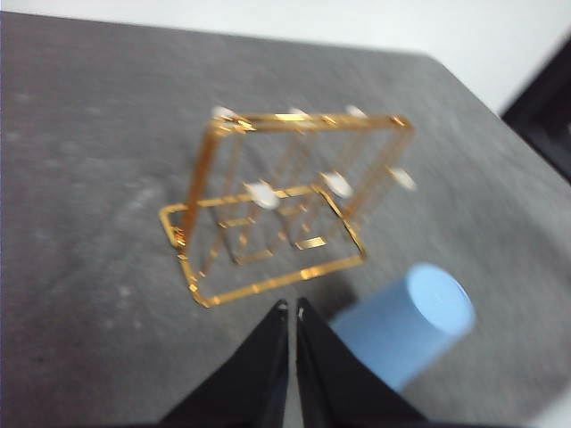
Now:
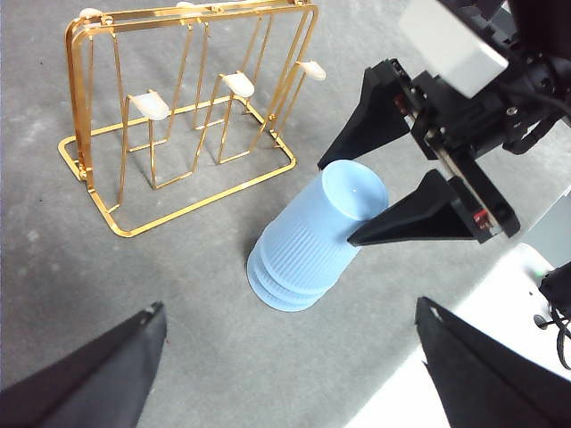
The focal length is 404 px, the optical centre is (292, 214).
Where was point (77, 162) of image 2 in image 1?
[175, 230]
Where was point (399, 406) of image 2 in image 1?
out of view
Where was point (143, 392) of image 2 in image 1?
on the gripper
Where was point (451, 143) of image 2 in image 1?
moved
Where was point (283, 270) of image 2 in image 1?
hidden
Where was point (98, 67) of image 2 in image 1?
hidden
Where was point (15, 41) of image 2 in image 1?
[141, 119]
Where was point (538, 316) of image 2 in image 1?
out of view
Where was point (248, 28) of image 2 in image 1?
[335, 130]
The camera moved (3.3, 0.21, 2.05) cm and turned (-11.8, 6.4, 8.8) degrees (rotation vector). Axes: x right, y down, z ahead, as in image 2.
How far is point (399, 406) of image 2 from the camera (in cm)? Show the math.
In image 1: out of view, so can't triangulate
Estimated depth ≈ 39.0 cm
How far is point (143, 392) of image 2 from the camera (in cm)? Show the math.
In image 1: it moves with the camera, so can't triangulate
Estimated depth ≈ 10.7 cm
